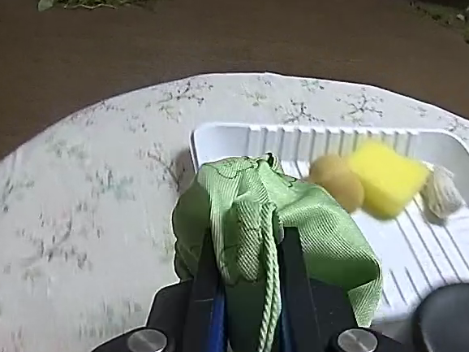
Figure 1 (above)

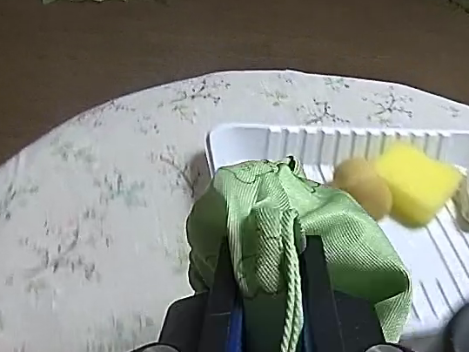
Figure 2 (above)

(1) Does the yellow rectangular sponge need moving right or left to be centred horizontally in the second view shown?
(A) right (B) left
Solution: B
